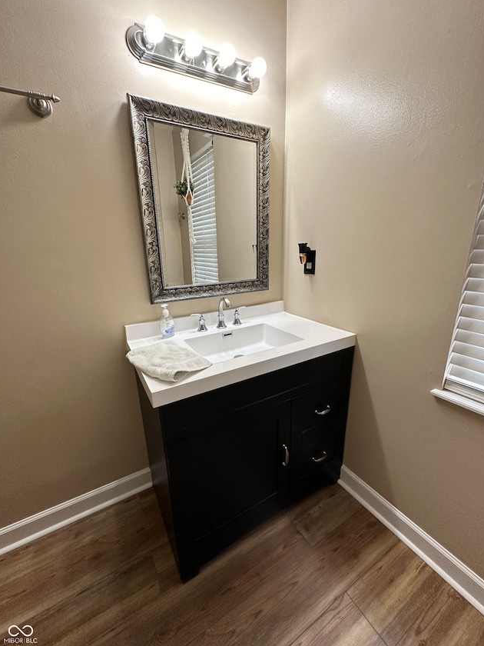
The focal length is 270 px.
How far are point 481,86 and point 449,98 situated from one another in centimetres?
9

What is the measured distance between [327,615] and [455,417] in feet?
2.90

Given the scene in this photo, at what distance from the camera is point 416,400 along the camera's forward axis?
1.12 m

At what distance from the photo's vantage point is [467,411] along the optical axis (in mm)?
964

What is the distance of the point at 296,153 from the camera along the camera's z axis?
1483mm

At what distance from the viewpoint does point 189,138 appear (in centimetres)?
129

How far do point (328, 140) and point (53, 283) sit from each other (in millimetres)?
1417

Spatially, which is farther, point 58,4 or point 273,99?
point 273,99

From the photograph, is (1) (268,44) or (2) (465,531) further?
(1) (268,44)

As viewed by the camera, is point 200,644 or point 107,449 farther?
point 107,449

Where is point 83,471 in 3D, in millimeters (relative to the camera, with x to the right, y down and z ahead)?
(-812, 758, 1372)

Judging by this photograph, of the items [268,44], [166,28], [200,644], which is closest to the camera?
[200,644]

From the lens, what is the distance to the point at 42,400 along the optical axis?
1207 millimetres

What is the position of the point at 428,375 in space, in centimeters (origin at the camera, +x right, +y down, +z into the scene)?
(74, 21, 107)

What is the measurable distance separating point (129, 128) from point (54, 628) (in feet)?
6.53

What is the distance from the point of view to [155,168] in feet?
4.03

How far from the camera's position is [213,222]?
1.46 metres

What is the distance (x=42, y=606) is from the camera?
106cm

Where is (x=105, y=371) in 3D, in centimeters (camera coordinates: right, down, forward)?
(-67, 24, 132)

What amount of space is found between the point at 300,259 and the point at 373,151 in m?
0.59

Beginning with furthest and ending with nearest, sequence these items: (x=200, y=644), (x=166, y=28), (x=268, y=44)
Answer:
(x=268, y=44), (x=166, y=28), (x=200, y=644)

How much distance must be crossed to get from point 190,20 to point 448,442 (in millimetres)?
2076

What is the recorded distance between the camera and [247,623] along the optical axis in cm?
99
